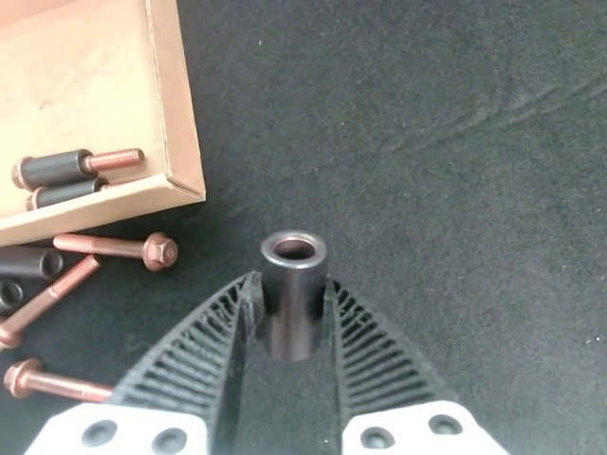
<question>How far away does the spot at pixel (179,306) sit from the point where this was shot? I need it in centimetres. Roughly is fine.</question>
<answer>The spot at pixel (179,306) sits about 24 centimetres away.</answer>
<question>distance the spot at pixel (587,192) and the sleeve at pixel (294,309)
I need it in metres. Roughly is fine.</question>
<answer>Straight line: 0.16 metres.</answer>
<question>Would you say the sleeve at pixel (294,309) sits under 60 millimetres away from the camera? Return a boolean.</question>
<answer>false</answer>
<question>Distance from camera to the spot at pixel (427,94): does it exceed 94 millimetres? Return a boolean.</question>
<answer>true</answer>
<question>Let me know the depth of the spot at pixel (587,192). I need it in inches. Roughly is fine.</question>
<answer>It's 8 inches away.</answer>
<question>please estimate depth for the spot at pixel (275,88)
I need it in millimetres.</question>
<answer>246 millimetres.</answer>
